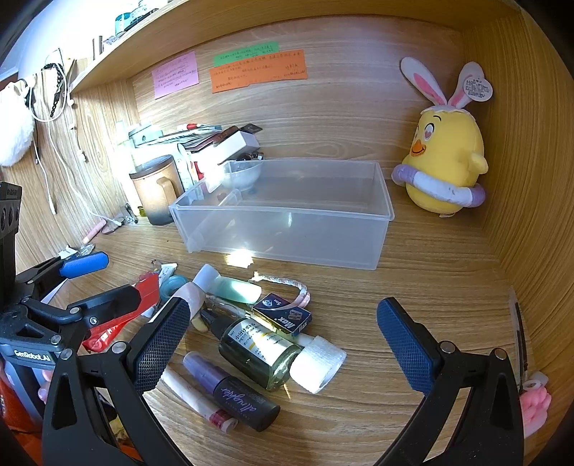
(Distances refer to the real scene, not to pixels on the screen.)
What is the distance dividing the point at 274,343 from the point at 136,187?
354 millimetres

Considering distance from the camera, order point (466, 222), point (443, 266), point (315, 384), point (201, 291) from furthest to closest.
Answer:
point (466, 222) > point (443, 266) > point (201, 291) > point (315, 384)

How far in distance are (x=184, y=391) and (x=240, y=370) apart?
0.052 m

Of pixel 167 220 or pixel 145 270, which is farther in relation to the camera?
pixel 167 220

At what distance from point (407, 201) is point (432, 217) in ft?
0.197

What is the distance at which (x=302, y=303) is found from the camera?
194 millimetres

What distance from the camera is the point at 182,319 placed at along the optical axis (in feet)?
0.300

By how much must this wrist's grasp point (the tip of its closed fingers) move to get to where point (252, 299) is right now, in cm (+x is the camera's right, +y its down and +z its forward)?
(-3.0, 2.3, 7.6)

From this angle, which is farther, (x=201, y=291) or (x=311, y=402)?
(x=201, y=291)

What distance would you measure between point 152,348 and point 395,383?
0.557ft

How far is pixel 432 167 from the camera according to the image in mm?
242

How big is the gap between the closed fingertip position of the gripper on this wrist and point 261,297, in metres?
0.100

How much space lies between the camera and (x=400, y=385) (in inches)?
5.02

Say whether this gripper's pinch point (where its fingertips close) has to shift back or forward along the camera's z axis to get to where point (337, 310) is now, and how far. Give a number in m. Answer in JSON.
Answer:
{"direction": "forward", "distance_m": 0.071}

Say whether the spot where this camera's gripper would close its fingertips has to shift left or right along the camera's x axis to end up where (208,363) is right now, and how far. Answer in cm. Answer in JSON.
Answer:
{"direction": "left", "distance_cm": 6.1}

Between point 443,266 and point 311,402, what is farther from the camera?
point 443,266

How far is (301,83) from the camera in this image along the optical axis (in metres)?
0.348

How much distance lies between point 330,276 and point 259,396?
0.147m

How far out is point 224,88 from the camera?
385 millimetres

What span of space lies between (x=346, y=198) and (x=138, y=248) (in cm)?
36.6

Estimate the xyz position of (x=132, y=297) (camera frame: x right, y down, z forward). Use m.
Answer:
(-0.099, 0.039, 0.117)

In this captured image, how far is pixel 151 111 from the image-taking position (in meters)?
0.448

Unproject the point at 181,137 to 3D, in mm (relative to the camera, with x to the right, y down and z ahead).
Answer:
(-198, -197, 369)

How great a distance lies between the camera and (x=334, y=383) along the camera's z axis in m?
0.143

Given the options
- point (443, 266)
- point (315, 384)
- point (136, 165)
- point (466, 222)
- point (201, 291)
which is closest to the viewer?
point (315, 384)

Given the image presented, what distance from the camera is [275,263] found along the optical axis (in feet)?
0.864

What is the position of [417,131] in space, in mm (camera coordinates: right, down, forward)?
(216, -170, 276)
